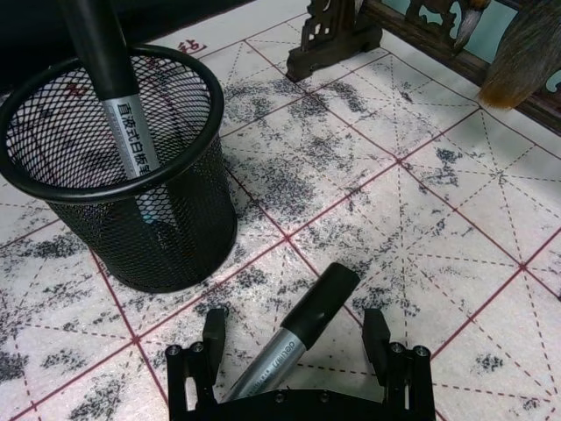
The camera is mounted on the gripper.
What distance is the point at (404, 152) from the camera at in cm? Answer in a sentence.
In camera coordinates, the point at (404, 152) has a depth of 25.1cm.
Find a marker. Give the pixel, then the depth in cm.
(302, 330), 16.8cm
Compare the depth of the point at (343, 153) and the point at (46, 80). Which is farther? Answer in a sentence.
Comparing how far the point at (343, 153) and the point at (46, 80) are from the camera, the farther is the point at (343, 153).
